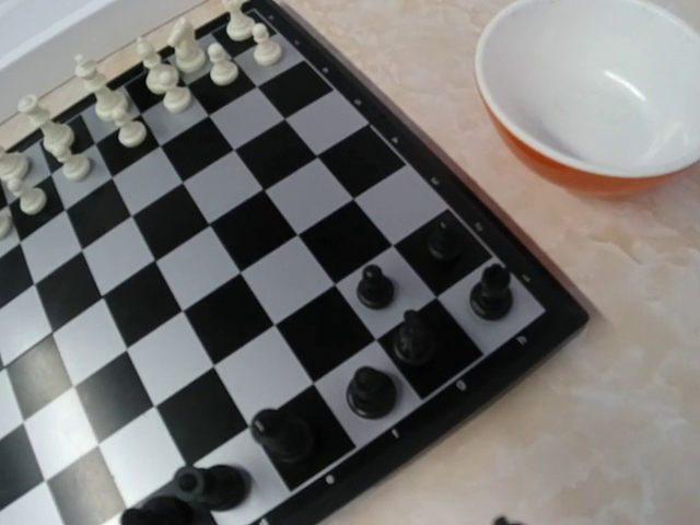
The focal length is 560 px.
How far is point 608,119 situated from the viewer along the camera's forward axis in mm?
268

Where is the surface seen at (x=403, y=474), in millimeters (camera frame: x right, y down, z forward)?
(24, 87, 221)

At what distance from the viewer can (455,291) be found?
23.5cm

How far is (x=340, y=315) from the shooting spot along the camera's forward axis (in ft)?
0.777

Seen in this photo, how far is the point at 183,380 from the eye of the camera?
23.4 centimetres

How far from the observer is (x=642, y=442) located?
0.211 metres

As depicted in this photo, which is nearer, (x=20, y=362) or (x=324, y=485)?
(x=324, y=485)

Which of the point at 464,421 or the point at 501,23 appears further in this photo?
the point at 501,23

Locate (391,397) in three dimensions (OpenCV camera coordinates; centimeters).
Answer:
(1.8, 5.2, 21.4)

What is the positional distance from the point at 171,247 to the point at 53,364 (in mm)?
80

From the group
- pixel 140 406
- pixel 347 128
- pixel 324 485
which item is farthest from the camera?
pixel 347 128

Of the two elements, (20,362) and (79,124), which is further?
(79,124)

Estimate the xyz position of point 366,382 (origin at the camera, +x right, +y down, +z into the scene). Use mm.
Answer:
(8, 42, 193)

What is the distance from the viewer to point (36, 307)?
0.261 metres

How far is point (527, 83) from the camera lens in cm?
27.1

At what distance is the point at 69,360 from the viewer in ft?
0.806

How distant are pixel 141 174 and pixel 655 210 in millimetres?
266

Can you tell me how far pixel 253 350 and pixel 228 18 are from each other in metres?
0.222

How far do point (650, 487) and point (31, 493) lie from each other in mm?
267

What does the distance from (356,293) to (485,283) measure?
2.28 inches

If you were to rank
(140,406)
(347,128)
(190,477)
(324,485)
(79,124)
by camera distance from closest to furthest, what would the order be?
(190,477) → (324,485) → (140,406) → (347,128) → (79,124)

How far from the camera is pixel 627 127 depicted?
26.2 cm

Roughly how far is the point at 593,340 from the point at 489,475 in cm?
7.5
